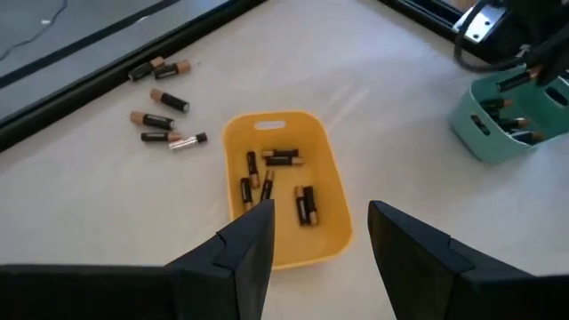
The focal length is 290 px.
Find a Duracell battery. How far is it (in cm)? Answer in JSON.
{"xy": [172, 101], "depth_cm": 35.0}
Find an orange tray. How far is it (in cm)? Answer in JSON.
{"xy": [291, 129], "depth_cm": 32.0}
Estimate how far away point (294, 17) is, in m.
0.480
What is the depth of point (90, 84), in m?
0.346
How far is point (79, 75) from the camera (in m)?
0.359
